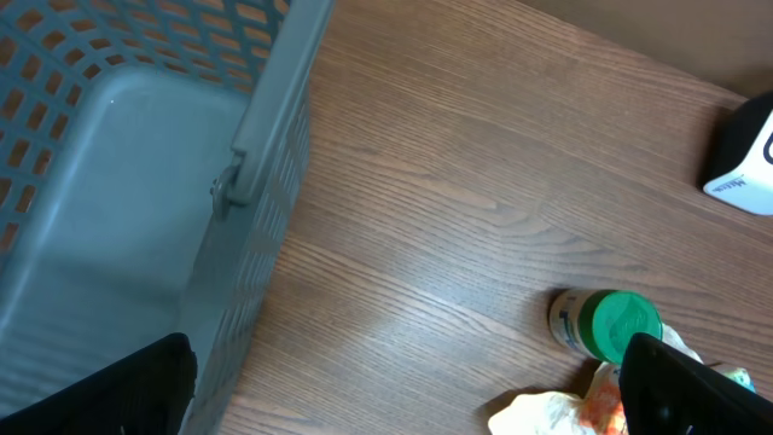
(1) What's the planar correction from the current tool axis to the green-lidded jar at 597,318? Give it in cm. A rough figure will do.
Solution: 18 cm to the right / 16 cm down.
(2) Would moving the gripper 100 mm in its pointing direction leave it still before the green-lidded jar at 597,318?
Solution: Yes.
